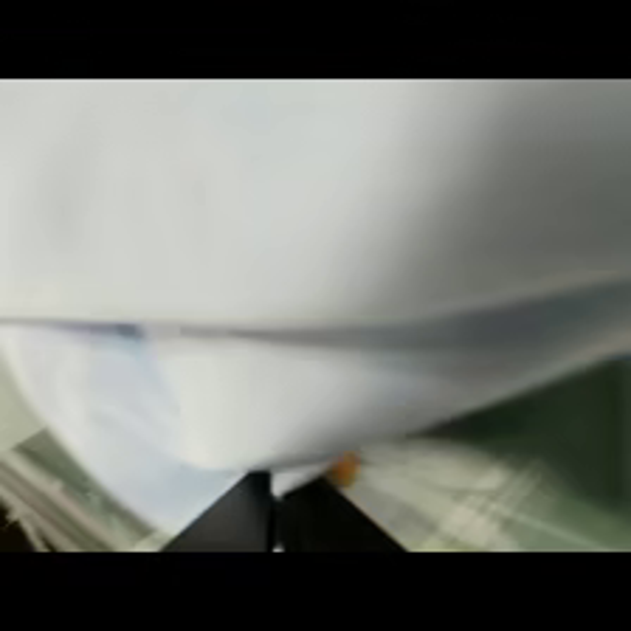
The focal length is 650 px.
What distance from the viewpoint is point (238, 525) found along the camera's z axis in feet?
0.47

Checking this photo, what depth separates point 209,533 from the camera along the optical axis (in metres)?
0.14
